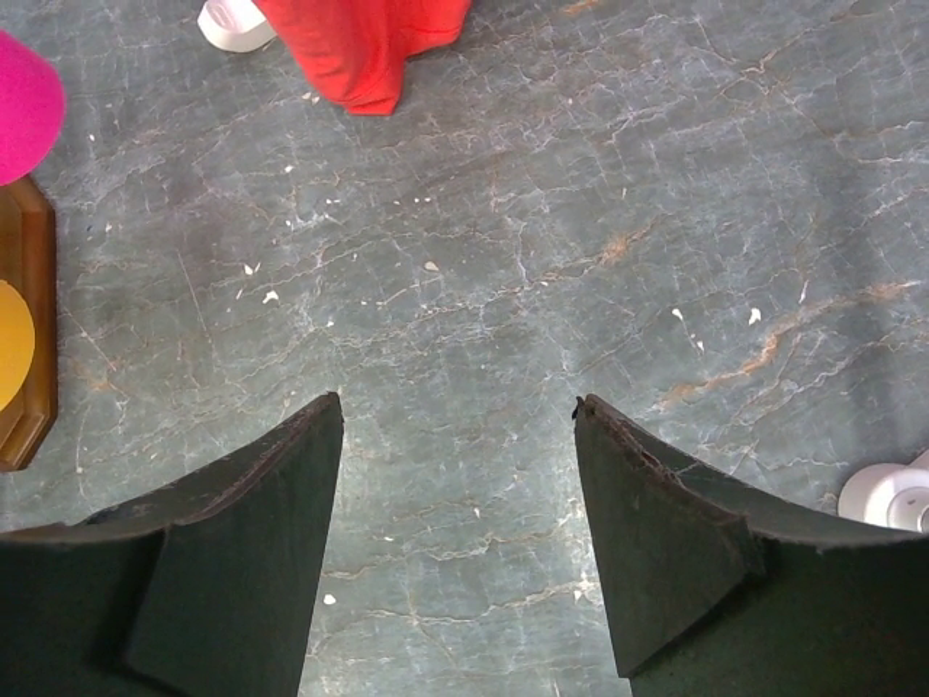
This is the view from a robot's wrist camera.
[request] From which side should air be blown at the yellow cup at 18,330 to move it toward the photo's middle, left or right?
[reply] Left.
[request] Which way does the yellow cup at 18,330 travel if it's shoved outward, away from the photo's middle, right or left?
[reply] Left.
